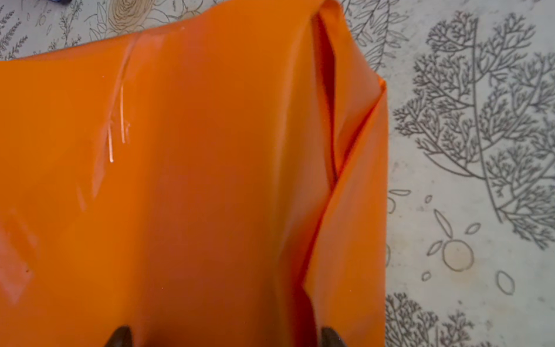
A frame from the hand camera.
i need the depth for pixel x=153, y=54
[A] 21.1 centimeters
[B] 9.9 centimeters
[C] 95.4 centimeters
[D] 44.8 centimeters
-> B
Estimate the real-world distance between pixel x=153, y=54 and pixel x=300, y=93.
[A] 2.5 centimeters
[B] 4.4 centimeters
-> B
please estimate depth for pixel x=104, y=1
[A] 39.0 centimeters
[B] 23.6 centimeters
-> B
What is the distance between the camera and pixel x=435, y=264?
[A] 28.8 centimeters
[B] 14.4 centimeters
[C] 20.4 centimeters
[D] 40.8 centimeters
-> B
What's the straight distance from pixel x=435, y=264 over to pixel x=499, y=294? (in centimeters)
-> 1.9 centimeters
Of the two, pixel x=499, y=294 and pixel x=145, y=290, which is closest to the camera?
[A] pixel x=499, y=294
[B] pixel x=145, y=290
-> B
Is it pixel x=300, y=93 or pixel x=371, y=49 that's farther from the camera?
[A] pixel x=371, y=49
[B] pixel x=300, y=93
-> A
